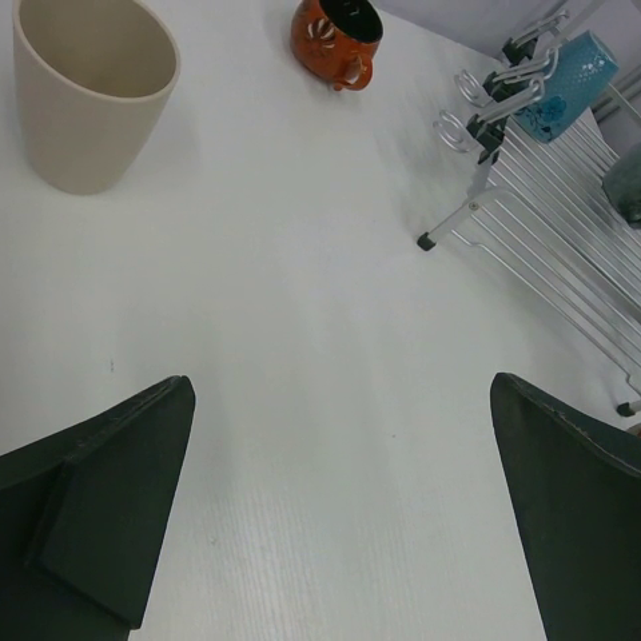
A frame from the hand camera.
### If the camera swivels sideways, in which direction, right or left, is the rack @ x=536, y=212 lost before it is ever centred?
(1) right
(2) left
(2) left

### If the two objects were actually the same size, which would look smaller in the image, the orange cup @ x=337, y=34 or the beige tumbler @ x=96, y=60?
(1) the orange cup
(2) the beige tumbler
(1) the orange cup

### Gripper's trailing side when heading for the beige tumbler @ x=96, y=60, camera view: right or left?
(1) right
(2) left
(1) right

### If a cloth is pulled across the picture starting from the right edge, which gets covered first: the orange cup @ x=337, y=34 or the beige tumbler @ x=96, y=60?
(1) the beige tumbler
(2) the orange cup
(2) the orange cup

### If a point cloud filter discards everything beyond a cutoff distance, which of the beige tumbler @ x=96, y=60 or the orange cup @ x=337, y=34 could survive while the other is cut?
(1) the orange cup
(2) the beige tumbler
(2) the beige tumbler

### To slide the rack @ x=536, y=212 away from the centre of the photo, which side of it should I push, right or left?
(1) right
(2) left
(2) left

